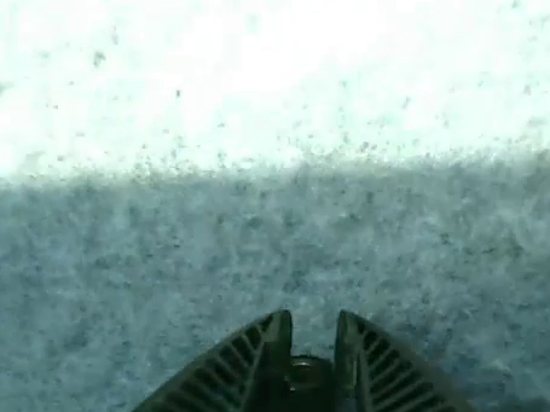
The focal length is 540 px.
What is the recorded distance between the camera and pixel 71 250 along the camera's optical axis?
0.537 feet

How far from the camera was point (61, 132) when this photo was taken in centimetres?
15.5

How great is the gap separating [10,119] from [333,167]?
9.0cm

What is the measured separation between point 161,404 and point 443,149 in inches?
3.28

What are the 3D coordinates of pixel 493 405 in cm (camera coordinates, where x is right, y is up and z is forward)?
(5.9, -5.4, 14.0)

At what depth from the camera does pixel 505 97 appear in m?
0.122

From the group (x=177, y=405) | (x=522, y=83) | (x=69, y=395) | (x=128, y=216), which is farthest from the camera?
(x=69, y=395)

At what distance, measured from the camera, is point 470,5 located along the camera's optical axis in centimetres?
12.0

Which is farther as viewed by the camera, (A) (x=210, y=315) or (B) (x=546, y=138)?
(A) (x=210, y=315)

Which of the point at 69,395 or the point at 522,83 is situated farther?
the point at 69,395

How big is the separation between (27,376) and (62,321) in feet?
0.082

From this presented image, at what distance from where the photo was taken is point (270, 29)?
13.3cm

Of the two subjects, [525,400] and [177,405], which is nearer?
[177,405]

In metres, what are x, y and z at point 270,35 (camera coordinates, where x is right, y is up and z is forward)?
(-0.001, 0.041, 0.134)

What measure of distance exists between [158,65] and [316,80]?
0.133ft

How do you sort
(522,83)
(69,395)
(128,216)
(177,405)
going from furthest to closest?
1. (69,395)
2. (128,216)
3. (522,83)
4. (177,405)

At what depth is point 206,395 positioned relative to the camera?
98 mm

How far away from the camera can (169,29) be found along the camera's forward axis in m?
0.140

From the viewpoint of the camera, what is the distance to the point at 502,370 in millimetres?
137

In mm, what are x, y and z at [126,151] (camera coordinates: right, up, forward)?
(-39, 14, 151)

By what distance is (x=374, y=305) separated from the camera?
14.2 cm

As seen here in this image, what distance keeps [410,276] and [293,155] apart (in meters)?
0.043

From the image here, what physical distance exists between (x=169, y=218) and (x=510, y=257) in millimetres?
90
